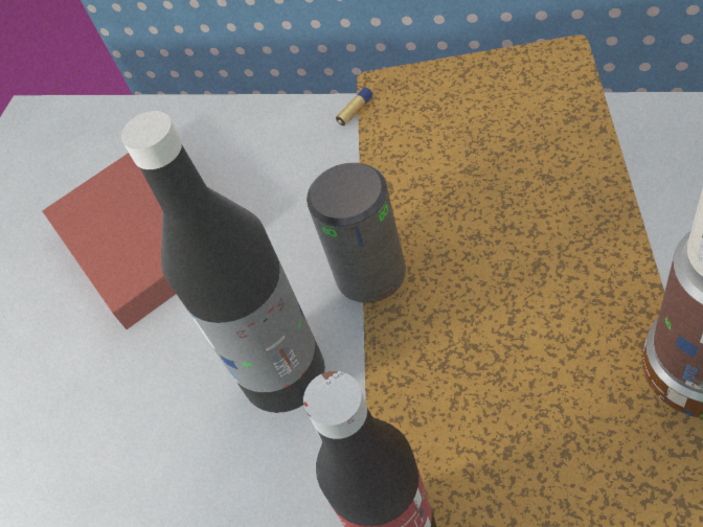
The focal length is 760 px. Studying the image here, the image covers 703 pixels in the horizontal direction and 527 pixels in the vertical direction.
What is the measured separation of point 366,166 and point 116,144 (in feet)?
1.308

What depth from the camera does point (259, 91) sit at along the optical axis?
3.966ft

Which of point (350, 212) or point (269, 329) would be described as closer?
point (269, 329)

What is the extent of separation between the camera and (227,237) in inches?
19.05

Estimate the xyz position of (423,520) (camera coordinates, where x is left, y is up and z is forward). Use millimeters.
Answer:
(-47, -168, 502)

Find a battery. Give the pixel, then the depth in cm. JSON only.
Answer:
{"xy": [354, 106], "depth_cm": 82.6}

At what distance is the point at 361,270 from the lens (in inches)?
25.41

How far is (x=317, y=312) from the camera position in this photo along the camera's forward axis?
2.285 ft

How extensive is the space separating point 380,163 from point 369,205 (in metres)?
0.200

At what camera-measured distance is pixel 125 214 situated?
771mm

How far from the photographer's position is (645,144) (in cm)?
73.6

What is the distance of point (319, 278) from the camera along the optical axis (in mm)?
718

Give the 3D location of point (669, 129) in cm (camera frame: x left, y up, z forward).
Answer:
(-30.1, 12.8, 74.2)

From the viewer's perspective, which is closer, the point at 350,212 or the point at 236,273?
the point at 236,273

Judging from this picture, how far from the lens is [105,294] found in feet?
2.344

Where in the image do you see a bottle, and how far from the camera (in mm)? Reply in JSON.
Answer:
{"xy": [226, 273], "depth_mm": 490}

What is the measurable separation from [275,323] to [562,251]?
28.1cm

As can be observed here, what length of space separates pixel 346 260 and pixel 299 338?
84mm

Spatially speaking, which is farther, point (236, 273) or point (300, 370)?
point (300, 370)
